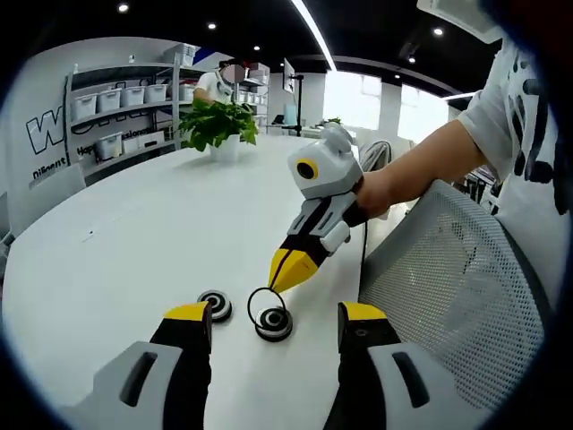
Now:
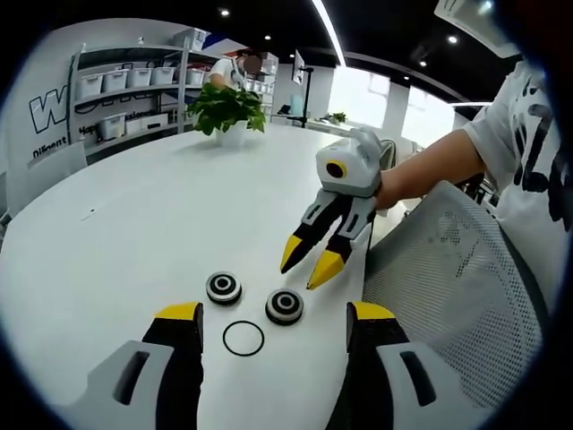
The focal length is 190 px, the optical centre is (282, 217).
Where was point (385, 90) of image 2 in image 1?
[377, 91]
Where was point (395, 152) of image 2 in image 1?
[390, 153]
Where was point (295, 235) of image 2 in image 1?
[282, 247]
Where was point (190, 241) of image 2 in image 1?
[182, 260]
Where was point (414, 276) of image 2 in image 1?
[413, 282]
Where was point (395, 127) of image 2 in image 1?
[390, 128]
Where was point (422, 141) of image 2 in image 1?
[417, 138]
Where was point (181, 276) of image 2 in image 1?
[174, 295]
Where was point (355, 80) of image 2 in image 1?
[347, 83]
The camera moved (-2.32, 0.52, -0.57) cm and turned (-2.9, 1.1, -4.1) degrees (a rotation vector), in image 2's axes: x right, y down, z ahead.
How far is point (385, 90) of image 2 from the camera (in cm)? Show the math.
Same point in image 1: (377, 91)
Lens distortion: too large to triangulate
Depth ≈ 387.9 cm
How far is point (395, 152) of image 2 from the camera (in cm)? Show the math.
Same point in image 1: (390, 153)
Lens distortion: too large to triangulate
Depth ≈ 82.7 cm
